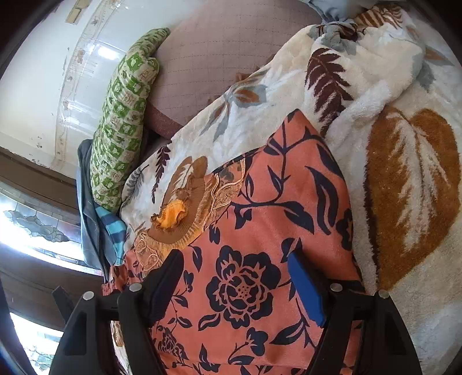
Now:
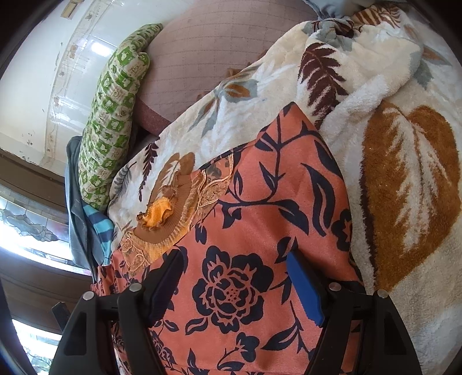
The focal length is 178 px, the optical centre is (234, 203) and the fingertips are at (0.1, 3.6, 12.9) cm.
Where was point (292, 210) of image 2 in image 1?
[296, 211]
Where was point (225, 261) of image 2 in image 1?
[237, 260]
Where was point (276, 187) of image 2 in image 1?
[282, 189]
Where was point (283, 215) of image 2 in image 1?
[288, 217]
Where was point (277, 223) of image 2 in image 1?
[283, 224]
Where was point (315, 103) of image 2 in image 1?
[322, 110]
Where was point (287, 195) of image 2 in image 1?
[292, 196]
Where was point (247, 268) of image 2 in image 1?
[257, 267]
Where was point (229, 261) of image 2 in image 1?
[241, 260]
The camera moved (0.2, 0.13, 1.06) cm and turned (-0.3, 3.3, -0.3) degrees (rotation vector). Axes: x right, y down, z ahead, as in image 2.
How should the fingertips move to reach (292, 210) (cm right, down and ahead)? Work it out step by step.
Same point in image 1: (296, 211)
Lens distortion: small
Without the rotation = (296, 211) rotated by (0.3, -3.3, 0.3) degrees = (285, 210)
Parallax in x = 285 - 292 = -7 px, too small to triangulate
Depth ≈ 11.1 cm
Right of the camera ≈ 3.8 cm
Down from the camera ≈ 0.4 cm
Offset = (right, down, depth) - fingertips = (3.8, 0.4, 11.1) - (0.1, 3.6, 12.9) = (3.7, -3.2, -1.8) cm
Between the fingers? no
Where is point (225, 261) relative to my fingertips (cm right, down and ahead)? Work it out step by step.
Same point in image 1: (237, 260)
Lens distortion: small
Without the rotation = (237, 260) rotated by (0.3, -3.3, 0.3) degrees = (226, 259)
Parallax in y = 259 - 261 = -2 px, too small to triangulate
Depth ≈ 13.9 cm
Right of the camera ≈ -0.7 cm
Down from the camera ≈ 4.7 cm
Offset = (right, down, depth) - fingertips = (-0.7, 4.7, 13.9) - (0.1, 3.6, 12.9) = (-0.8, 1.1, 1.0) cm
Between the fingers? maybe
